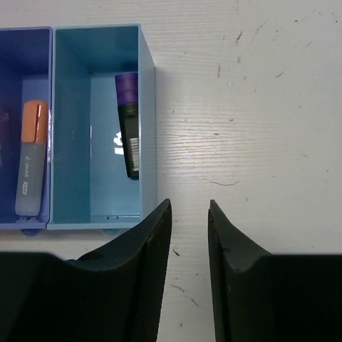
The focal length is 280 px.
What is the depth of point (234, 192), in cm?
28.5
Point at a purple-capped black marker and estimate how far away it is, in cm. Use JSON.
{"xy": [127, 128], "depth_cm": 27.4}
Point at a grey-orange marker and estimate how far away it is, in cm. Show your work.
Position in the image: (31, 168)
Edges: (28, 216), (37, 99)
Apparent size = √((37 - 28)² + (216 - 99)²) = 117 px
True size ≈ 11.8 cm
Depth = focal length × true size / apparent size = 280 × 11.8 / 117 = 28.2 cm
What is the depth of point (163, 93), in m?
0.295
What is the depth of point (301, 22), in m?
0.299
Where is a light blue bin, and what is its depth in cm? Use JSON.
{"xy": [87, 178], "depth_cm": 28.3}
